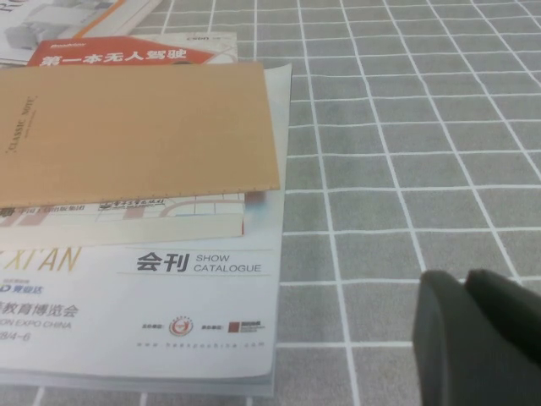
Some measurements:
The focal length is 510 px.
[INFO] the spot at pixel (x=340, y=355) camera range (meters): 0.235
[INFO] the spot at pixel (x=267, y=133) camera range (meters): 0.308
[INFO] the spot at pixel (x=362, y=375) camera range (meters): 0.228
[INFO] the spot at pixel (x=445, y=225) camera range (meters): 0.296
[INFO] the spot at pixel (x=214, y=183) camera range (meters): 0.278
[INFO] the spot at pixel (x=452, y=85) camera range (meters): 0.411
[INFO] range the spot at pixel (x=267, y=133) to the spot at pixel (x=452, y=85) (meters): 0.189
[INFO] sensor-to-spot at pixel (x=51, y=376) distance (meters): 0.223
